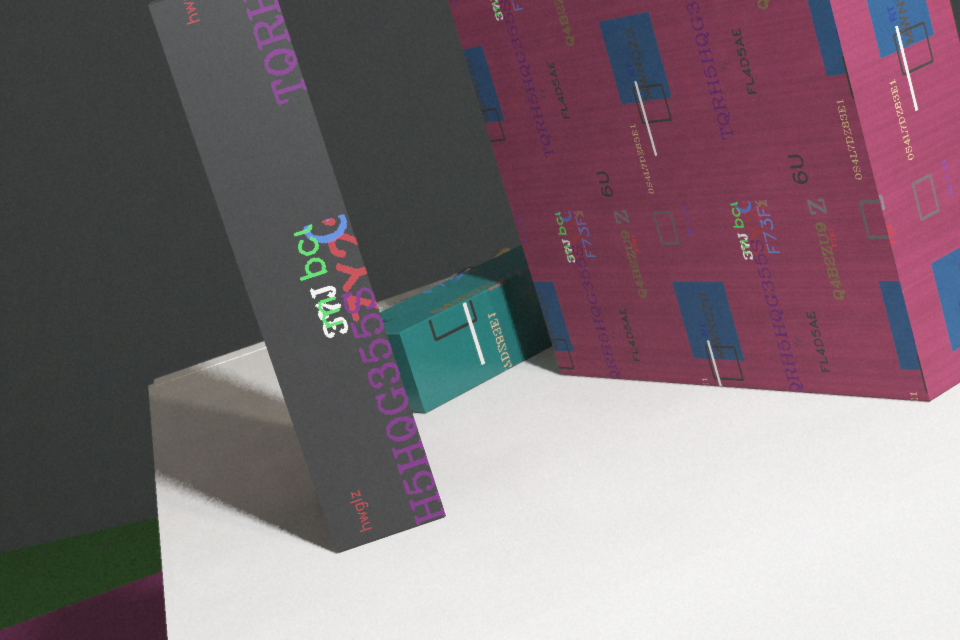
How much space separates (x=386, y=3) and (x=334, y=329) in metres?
3.225

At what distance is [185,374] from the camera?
0.912 meters

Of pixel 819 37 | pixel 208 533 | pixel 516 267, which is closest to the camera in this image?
pixel 819 37

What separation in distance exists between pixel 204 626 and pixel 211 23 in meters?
0.193

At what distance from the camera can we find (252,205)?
1.755ft

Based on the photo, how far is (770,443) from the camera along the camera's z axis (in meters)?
0.540

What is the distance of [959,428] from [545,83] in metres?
0.210

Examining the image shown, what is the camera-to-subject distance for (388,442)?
55.6 centimetres

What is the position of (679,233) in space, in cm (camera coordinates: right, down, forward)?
(7.2, -3.1, 59.6)

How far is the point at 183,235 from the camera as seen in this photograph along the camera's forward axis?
3943 millimetres

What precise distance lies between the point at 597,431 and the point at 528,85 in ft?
0.445

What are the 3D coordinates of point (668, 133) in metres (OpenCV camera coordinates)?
(0.066, -0.065, 0.581)

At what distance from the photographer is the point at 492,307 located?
71.6 cm

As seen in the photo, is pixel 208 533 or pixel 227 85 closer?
pixel 227 85

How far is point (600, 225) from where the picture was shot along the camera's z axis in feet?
2.068

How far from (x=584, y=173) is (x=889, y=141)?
14.0 centimetres

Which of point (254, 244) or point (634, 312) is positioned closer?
point (254, 244)

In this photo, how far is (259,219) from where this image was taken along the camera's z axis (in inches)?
21.11

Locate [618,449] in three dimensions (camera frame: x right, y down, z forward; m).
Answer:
(0.048, 0.045, 0.579)

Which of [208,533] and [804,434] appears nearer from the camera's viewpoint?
[804,434]

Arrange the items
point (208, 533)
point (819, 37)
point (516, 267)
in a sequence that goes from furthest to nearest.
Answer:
point (516, 267)
point (208, 533)
point (819, 37)

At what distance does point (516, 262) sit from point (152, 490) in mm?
3539

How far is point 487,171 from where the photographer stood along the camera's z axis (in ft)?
12.320
